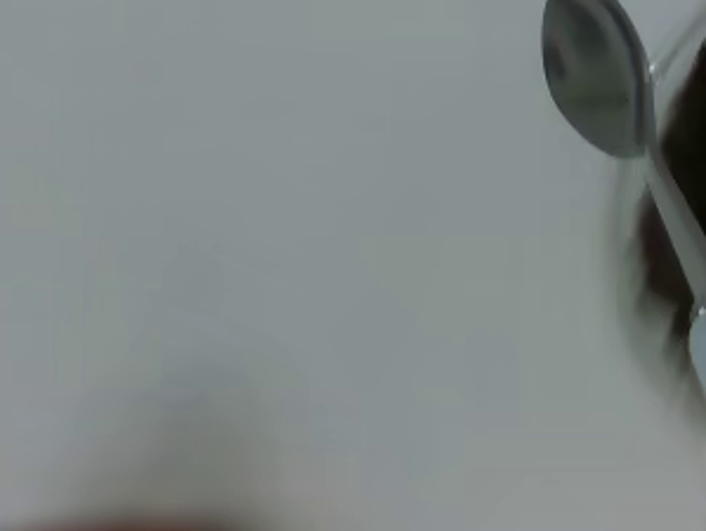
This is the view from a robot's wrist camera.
Prompt: Could you check if the point at [355, 477] is closer to the camera than 0.2m? Reply YES or NO.
Response: NO

Prompt: Depth to the point at [161, 234], please. Report lengths in meters. Tell me briefly.
Response: Estimated at 0.494m.

Prompt: Depth reading at the point at [463, 376] in meters? Answer in a sentence.
Response: That's 0.389m.

Prompt: In this image, is the point at [293, 69] over 0.8m away from the camera? Reply YES or NO.
Response: NO

Prompt: How far away does the point at [208, 251] sit from the point where this was shot in meters? Tell me briefly.
Response: Estimated at 0.475m.

Prompt: how far is the point at [463, 376] from the point at [284, 57] in real life
Report lengths in meters. Tell me briefly.
Response: About 0.132m, straight-line.

Prompt: camera to the point at [284, 57] distance pls
Report lengths in meters. Tell me briefly.
Response: Close to 0.461m.

